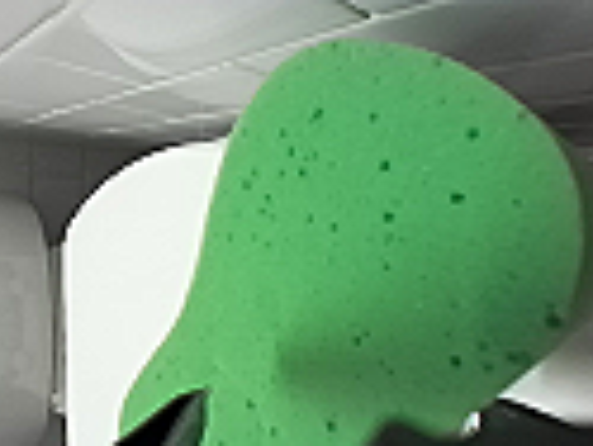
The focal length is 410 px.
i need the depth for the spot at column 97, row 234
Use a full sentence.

The camera sees the spot at column 97, row 234 at a depth of 13.8 inches.

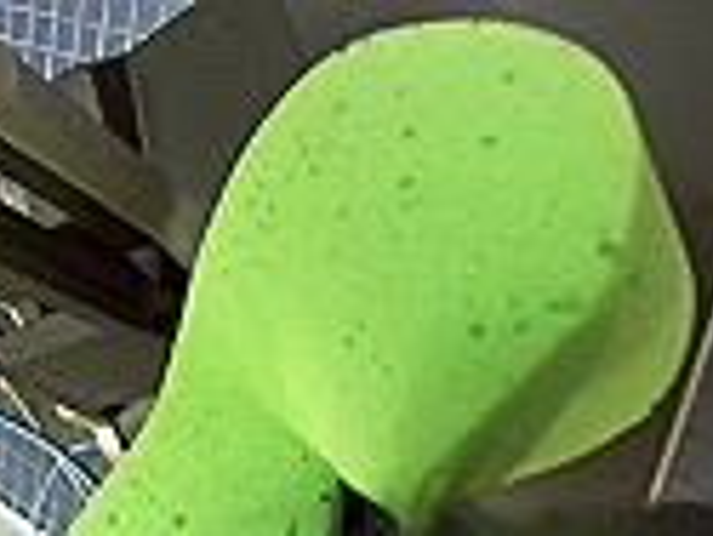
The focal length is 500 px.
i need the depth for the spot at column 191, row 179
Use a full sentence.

The camera sees the spot at column 191, row 179 at a depth of 16.8 inches.

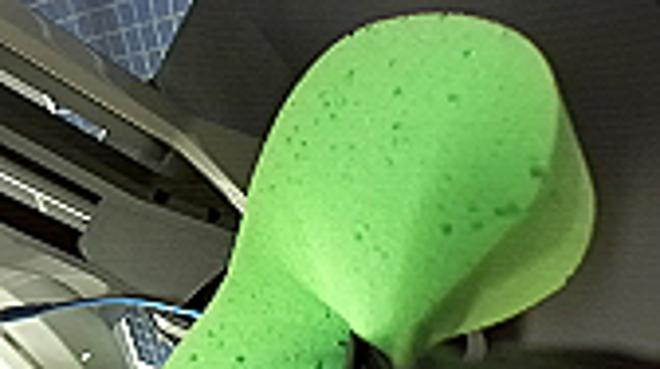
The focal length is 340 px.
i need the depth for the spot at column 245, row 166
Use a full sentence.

The camera sees the spot at column 245, row 166 at a depth of 8.7 inches.

